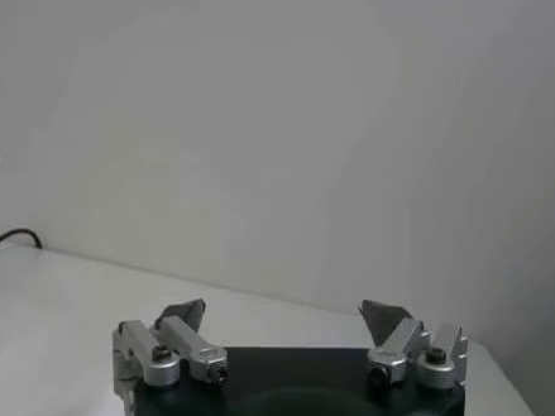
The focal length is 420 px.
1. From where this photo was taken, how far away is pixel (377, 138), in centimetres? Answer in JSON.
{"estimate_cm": 50.9}
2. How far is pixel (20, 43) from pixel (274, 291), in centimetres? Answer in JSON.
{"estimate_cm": 49.2}
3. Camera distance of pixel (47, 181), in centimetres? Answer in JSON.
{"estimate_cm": 59.0}
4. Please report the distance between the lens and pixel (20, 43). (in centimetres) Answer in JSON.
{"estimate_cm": 56.1}
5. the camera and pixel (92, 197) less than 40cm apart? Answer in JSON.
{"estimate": false}
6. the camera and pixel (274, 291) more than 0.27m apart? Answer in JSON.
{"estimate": true}
